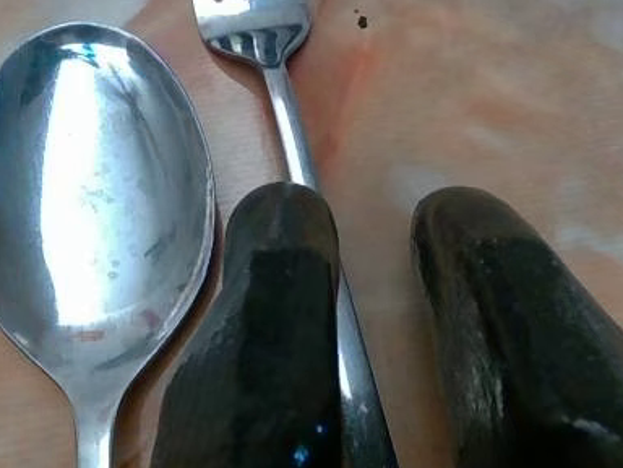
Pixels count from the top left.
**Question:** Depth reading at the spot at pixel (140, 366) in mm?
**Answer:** Its depth is about 93mm.

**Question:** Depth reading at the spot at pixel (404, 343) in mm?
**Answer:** Its depth is about 96mm.

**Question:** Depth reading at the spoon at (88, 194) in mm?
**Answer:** Its depth is about 104mm.

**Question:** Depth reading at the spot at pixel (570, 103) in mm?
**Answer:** Its depth is about 132mm.

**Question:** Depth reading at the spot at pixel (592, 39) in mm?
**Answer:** Its depth is about 138mm.

